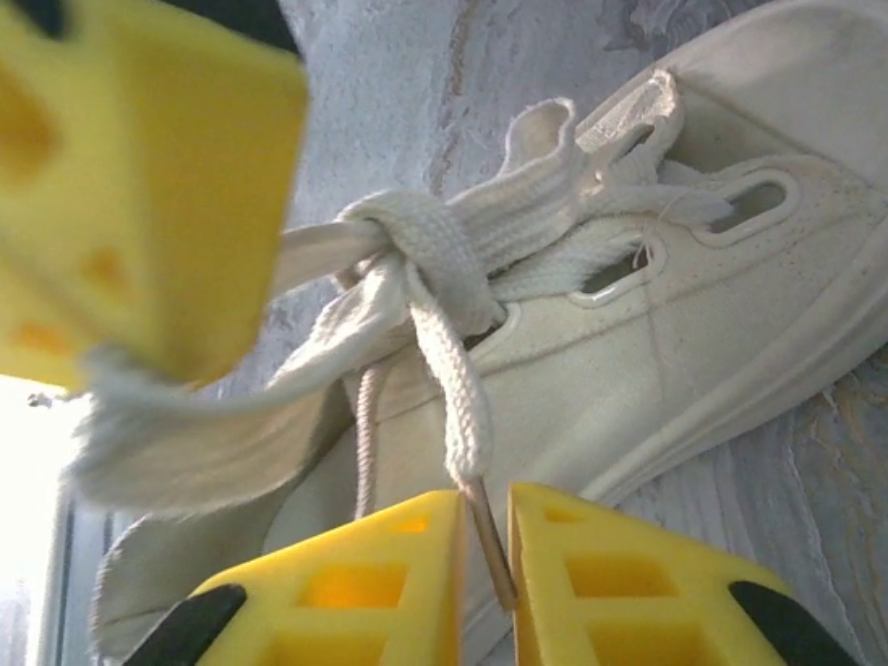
Query: A gripper sweeps horizontally across the image from the right edge to the left edge. Which does it pass first, the knot at (422, 227) or the shoe at (663, 324)?
Result: The shoe
Query: Suppose this picture is shown in an ordinary, unmirrored preview. Does the knot at (422, 227) appear on the right or left side of the shoe at (663, 324)?
Result: Left
